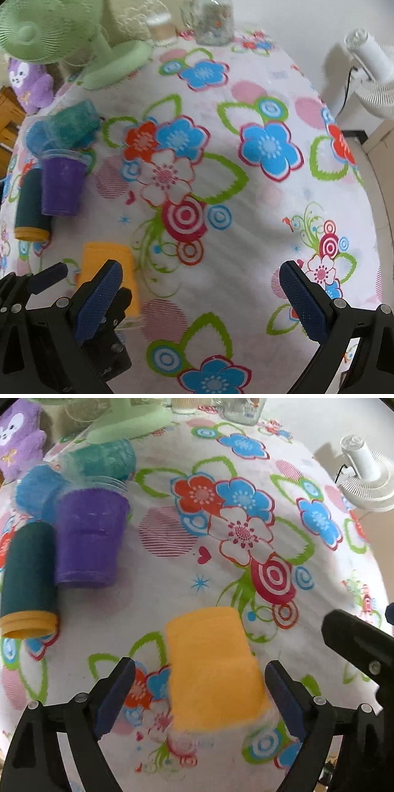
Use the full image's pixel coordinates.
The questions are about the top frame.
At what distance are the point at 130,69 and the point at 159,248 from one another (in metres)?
0.343

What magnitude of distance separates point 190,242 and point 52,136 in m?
0.248

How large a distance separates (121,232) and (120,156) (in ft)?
0.340

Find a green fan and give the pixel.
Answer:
[47, 30]

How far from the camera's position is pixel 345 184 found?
185 mm

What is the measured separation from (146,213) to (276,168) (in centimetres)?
15.7

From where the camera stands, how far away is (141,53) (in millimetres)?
305

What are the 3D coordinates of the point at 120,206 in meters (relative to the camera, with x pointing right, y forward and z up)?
(-0.095, 0.220, -0.010)

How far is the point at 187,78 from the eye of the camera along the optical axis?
271 mm

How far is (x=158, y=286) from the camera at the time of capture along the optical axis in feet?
0.611

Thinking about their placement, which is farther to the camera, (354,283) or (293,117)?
(293,117)

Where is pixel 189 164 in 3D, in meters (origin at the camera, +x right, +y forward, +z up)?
(-0.009, 0.221, 0.038)

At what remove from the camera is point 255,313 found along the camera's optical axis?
6.39 inches

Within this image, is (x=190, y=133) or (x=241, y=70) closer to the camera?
(x=190, y=133)

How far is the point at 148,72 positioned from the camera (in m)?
0.295

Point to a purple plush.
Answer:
(30, 83)

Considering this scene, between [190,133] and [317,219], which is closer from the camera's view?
[317,219]

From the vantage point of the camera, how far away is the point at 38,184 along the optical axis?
0.695 ft

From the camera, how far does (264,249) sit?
0.181 metres

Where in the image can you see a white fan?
(387,80)
